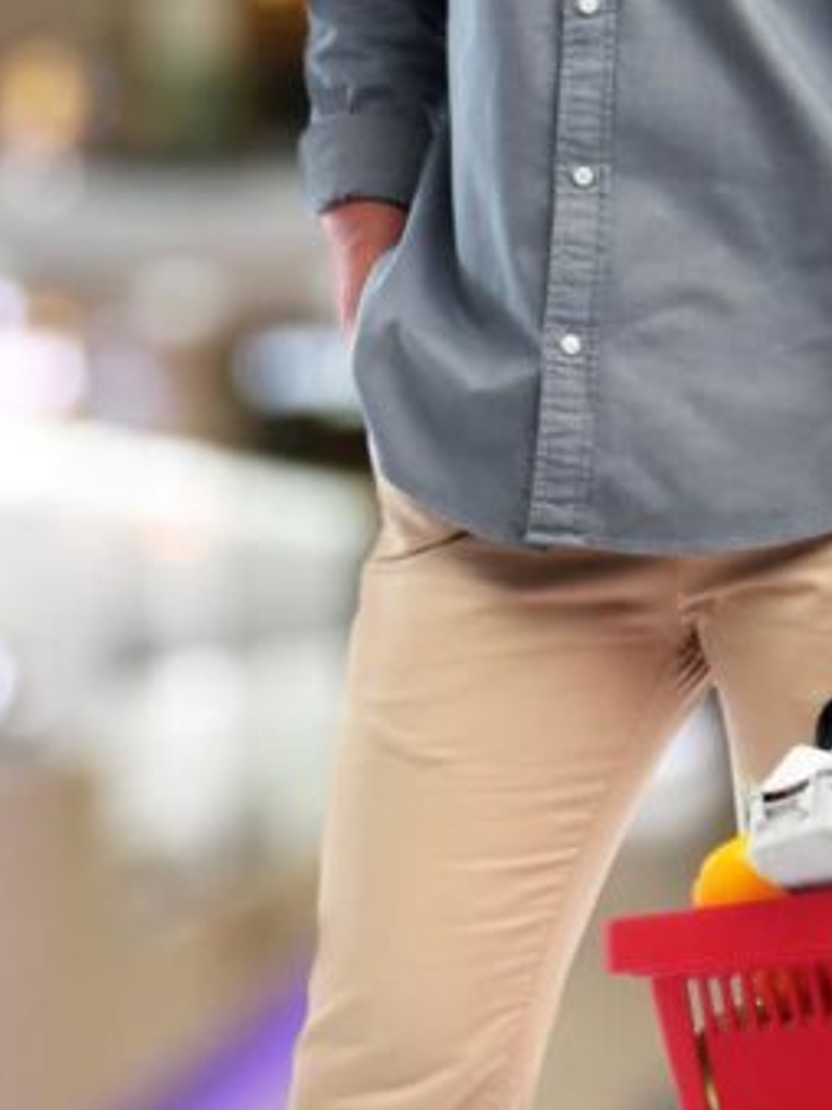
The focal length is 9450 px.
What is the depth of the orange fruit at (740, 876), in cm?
526.3
